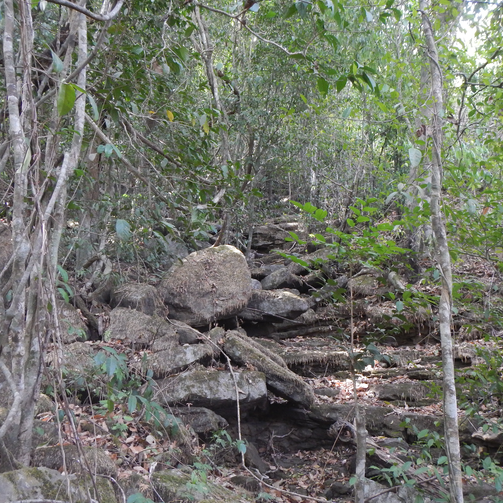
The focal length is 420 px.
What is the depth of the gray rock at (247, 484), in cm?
467.2
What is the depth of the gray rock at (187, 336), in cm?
691.4
